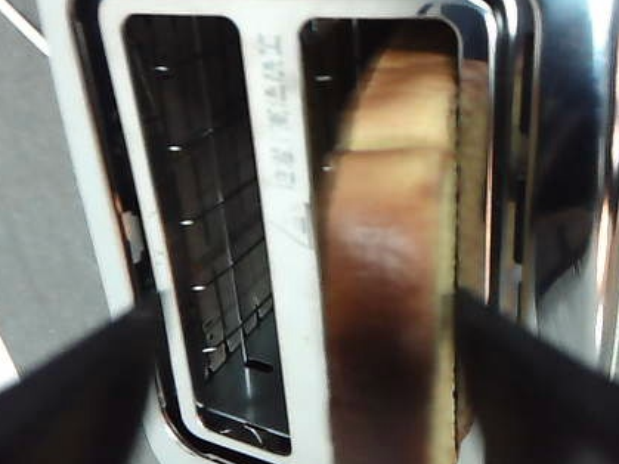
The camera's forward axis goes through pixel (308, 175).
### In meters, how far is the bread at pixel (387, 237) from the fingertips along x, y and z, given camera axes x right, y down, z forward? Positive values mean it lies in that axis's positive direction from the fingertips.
(0.011, -0.020, -0.021)

